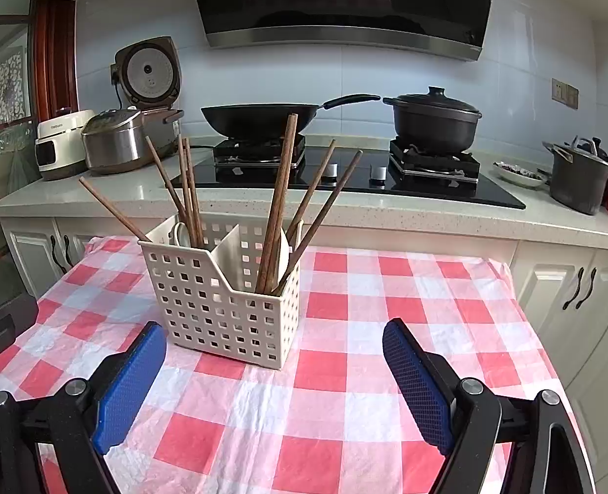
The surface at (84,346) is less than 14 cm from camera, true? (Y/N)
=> N.
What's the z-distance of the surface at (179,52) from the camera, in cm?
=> 89.7 cm.
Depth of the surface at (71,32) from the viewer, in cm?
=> 80.2 cm.
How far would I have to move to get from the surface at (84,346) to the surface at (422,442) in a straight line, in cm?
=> 41.9 cm.
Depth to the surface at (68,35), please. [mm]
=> 791 mm.
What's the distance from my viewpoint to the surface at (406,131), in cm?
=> 69.3 cm.
